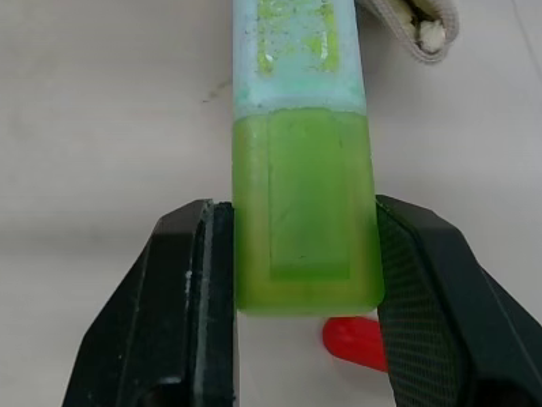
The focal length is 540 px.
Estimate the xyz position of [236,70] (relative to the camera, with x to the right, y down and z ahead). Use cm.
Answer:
(-0.7, -2.5, 9.9)

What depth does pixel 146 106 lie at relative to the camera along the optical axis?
0.656 ft

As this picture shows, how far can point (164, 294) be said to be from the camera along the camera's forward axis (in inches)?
2.62

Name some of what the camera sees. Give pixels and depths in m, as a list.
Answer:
- highlighter (297, 90): 0.094 m

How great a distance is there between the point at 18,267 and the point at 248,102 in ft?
0.378

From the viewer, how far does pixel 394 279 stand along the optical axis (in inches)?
3.34

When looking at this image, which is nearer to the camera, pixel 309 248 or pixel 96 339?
pixel 96 339

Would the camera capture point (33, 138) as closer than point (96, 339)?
No

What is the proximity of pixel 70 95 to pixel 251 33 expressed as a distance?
115 millimetres

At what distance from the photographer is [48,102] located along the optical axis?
0.186 metres

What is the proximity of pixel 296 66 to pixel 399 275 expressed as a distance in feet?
0.133

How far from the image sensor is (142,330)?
0.063 m

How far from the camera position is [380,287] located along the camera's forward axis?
88mm

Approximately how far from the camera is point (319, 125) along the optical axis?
0.092 meters

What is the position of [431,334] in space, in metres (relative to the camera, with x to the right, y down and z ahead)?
(0.020, 0.016, 0.070)

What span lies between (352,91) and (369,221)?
0.077 feet

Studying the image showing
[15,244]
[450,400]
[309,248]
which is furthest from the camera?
[15,244]

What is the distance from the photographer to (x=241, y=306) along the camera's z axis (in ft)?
0.284
